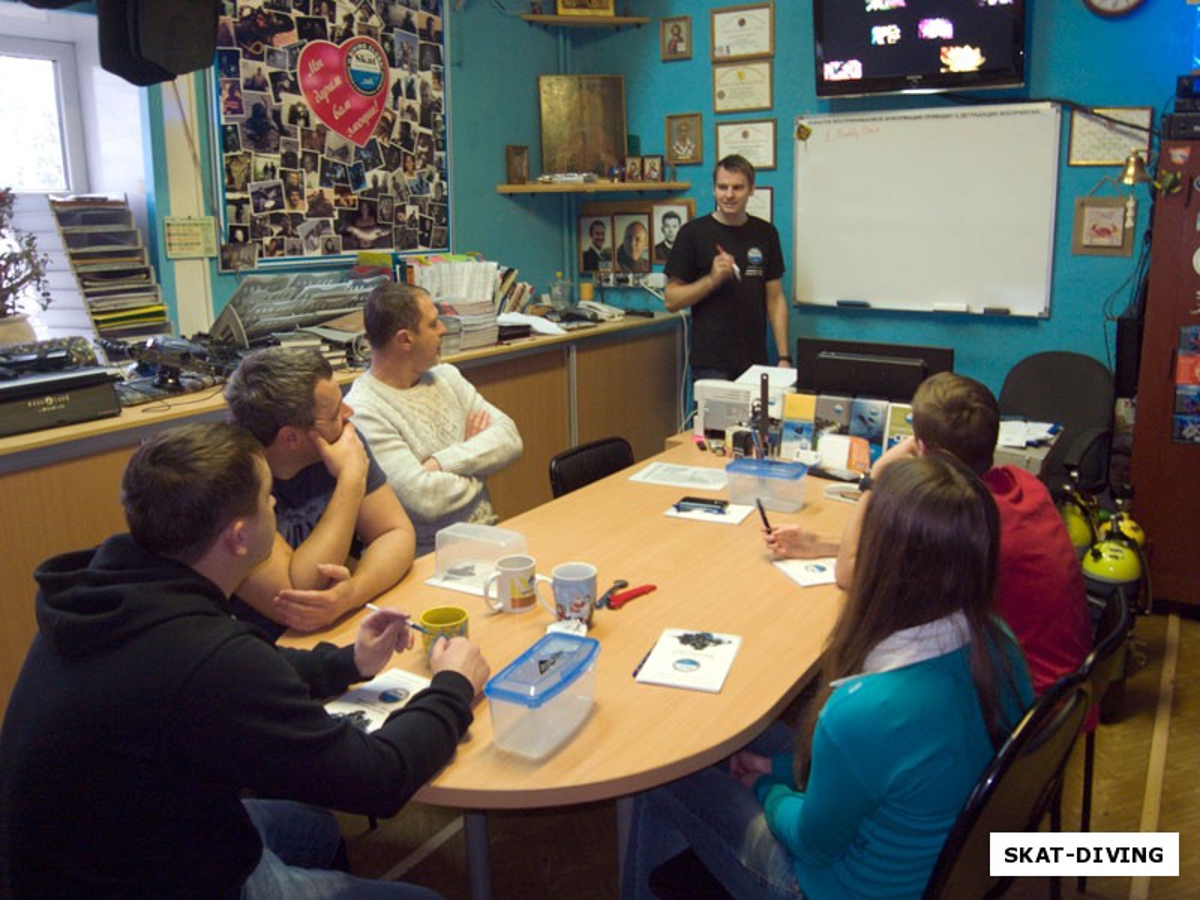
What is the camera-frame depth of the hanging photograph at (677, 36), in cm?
515.6
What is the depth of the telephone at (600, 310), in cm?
506.4
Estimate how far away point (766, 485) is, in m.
2.650
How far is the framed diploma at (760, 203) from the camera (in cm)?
507.6
